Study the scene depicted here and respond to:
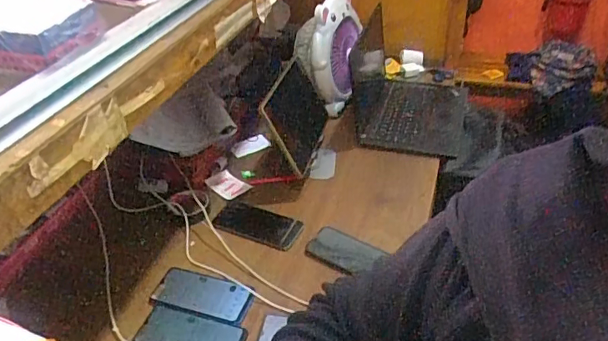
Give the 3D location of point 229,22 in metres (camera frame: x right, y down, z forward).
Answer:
(-0.113, -0.226, 0.774)

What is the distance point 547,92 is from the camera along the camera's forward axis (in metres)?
1.678

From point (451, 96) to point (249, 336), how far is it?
789 millimetres

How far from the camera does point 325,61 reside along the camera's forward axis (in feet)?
3.711

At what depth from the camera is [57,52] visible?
0.584m

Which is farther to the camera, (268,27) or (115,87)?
(268,27)

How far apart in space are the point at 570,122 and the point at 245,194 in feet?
4.125

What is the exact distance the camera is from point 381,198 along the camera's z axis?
96.5 centimetres

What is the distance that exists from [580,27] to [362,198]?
133.5 centimetres

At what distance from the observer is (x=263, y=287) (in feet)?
2.691

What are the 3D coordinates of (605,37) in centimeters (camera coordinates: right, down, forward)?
(109.1, -48.4, 179.7)

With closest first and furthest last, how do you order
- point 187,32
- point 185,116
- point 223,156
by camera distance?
point 187,32 → point 185,116 → point 223,156

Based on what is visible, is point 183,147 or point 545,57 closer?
point 183,147

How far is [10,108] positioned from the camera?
0.517m

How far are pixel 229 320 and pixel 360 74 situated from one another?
792mm

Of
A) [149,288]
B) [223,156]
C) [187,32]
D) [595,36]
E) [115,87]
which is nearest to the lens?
[115,87]

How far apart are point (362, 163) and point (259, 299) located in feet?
1.224

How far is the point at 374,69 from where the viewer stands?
1382mm

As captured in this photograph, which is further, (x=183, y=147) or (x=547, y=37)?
(x=547, y=37)

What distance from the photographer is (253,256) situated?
2.883 ft

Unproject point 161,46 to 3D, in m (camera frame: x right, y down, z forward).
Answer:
(-0.185, -0.161, 0.660)

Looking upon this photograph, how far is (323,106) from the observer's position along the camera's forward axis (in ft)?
3.808

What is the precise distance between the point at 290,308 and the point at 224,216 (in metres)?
0.235
